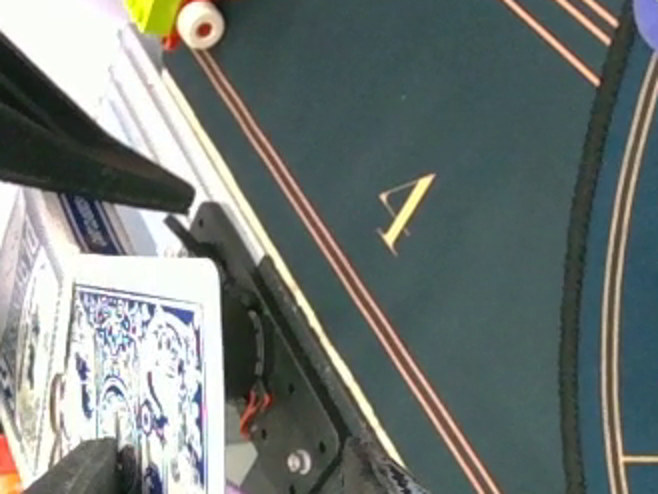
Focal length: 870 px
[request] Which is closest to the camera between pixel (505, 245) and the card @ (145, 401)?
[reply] The card @ (145, 401)
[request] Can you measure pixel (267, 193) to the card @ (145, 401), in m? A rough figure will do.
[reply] 0.39 meters
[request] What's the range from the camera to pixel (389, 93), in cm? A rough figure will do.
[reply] 43 centimeters
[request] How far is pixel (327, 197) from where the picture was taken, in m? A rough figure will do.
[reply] 0.47 meters
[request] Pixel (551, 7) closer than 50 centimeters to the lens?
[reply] Yes
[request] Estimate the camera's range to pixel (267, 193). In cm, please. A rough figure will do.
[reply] 52 centimeters
